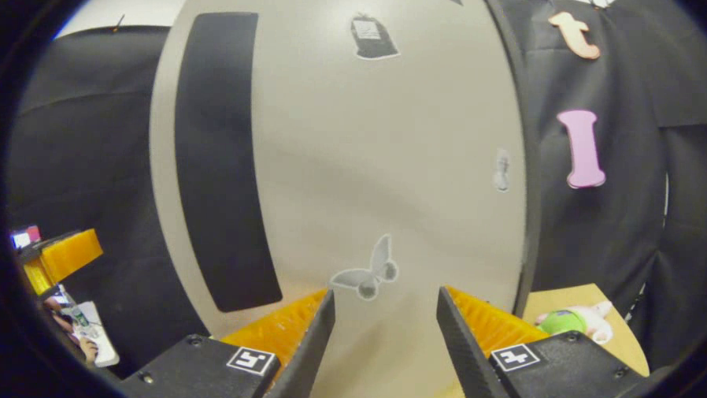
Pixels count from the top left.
depth reading for pixel (523, 280) (millimeters) = 268
depth reading for pixel (318, 274) (millimeters) = 140
depth reading for pixel (595, 176) (millimeters) = 448
depth reading for pixel (569, 98) (millimeters) = 455
depth reading for pixel (543, 212) (millimeters) = 549
